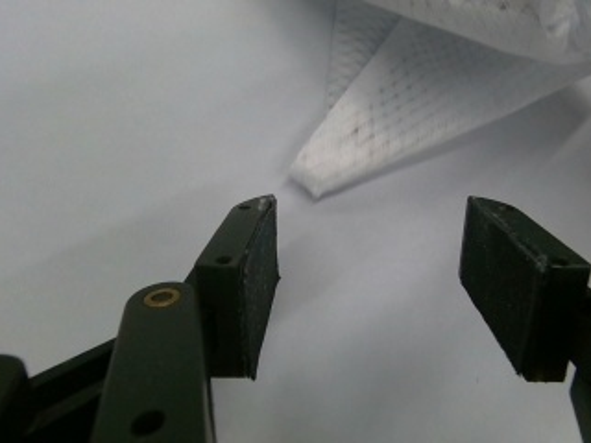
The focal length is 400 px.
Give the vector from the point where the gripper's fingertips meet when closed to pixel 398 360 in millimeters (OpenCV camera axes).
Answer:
(14, 43, 18)

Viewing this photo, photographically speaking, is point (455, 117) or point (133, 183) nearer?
point (133, 183)

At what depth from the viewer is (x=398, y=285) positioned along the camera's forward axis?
0.138 m

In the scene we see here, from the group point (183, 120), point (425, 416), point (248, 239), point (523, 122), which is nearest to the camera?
point (248, 239)

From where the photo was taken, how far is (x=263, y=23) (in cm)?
17.1

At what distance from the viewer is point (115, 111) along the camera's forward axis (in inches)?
5.61

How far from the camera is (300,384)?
0.394ft

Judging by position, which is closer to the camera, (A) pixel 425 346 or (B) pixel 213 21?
(A) pixel 425 346

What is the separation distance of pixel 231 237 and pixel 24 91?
4.16 inches

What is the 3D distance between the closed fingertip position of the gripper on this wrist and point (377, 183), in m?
0.047

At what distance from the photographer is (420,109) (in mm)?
161

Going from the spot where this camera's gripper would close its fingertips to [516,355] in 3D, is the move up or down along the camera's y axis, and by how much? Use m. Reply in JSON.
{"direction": "down", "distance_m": 0.023}

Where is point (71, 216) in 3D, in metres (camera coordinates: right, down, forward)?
(-0.067, -0.001, 0.126)

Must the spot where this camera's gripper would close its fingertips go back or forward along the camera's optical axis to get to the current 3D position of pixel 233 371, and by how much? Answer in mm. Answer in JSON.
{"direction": "back", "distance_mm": 35}

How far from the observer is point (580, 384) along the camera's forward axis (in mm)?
62

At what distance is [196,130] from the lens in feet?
0.478

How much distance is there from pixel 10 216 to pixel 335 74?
124mm

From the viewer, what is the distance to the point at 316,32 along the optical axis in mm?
175

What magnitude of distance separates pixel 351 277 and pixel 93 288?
79 millimetres

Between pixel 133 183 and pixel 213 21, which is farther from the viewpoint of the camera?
pixel 213 21

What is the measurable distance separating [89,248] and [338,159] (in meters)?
0.087

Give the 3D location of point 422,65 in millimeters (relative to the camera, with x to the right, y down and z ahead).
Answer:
(55, -67, 169)

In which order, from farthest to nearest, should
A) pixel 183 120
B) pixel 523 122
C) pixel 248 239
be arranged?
pixel 523 122 > pixel 183 120 > pixel 248 239

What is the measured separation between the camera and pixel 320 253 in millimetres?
137

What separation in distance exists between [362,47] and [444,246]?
0.093m

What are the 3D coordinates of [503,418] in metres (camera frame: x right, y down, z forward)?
(0.070, 0.066, 0.128)

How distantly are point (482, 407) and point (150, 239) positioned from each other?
0.121 metres
